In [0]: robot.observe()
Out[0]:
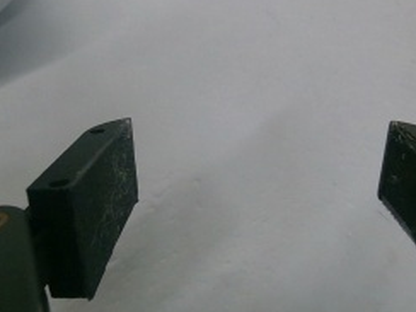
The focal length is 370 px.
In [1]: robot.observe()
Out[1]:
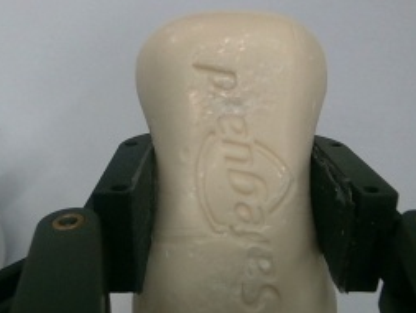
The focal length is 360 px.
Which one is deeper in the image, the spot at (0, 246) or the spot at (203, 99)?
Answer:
spot at (0, 246)
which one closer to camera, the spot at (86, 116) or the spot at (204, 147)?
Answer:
spot at (204, 147)
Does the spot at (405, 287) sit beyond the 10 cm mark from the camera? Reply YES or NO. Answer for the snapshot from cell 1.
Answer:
NO.
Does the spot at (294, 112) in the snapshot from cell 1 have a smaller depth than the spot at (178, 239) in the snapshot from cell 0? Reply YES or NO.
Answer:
YES.
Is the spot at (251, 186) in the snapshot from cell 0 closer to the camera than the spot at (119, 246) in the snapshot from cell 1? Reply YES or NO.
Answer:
NO.
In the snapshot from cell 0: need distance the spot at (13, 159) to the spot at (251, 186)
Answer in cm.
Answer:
8.9
